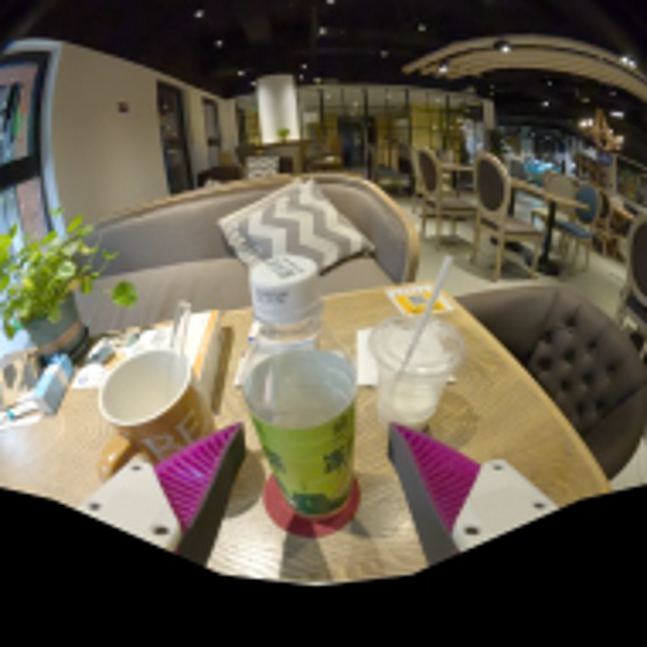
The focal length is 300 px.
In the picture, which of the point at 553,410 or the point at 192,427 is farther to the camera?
the point at 553,410

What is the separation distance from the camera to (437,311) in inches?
19.13

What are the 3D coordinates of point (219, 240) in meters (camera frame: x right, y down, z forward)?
(-0.492, -0.394, 1.312)

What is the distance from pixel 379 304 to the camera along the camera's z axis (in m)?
0.514

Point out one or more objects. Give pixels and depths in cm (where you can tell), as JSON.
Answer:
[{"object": "clear glass", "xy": [413, 362]}, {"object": "white cup", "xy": [148, 389], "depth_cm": 22.8}, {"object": "clear plastic bottle", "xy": [301, 396]}, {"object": "wooden table", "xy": [515, 430], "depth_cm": 27.3}, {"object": "potted green plant", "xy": [39, 277]}, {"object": "red coaster", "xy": [304, 522], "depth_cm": 22.0}]

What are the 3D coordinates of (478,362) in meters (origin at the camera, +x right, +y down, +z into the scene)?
(0.217, 0.056, 0.375)

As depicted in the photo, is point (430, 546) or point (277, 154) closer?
point (430, 546)

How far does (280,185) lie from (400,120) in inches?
204.03

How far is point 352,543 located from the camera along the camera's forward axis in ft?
0.659

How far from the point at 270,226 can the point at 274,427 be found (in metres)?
1.074

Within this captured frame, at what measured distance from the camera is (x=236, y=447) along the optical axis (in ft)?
0.427

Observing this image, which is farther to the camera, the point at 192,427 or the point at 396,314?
the point at 396,314

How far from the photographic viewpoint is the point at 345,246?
1.134 m

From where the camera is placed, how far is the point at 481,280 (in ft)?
6.717

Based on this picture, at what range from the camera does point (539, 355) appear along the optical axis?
0.663 metres

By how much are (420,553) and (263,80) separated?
17.589 feet

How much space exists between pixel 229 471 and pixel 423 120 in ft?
21.488

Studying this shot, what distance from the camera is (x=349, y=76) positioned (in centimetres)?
401.4
